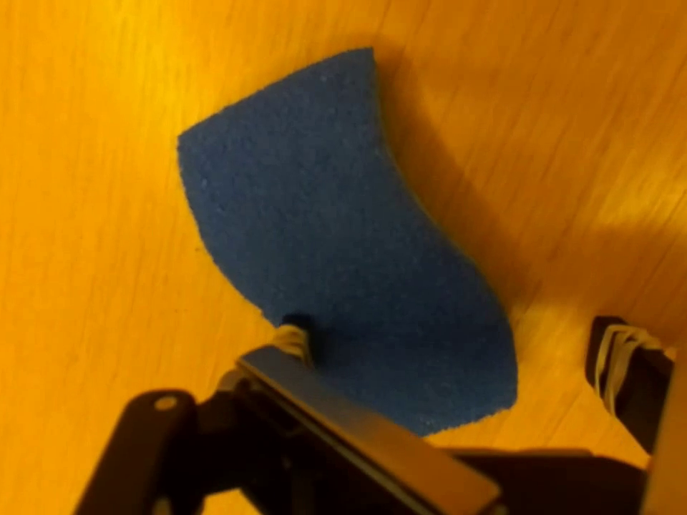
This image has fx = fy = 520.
Seen from the camera, the spot at pixel (x=544, y=352) lies at a depth of 163 millimetres.
Seen from the camera, the spot at pixel (x=532, y=197) lies at a depth of 149 millimetres.
Seen from the camera, the spot at pixel (x=658, y=442) lies at a depth of 88 millimetres.
Seen from the camera, the spot at pixel (x=685, y=111) lies at a depth of 132 millimetres.
Seen from the camera, the spot at pixel (x=243, y=240) lies at a depth of 155 millimetres.
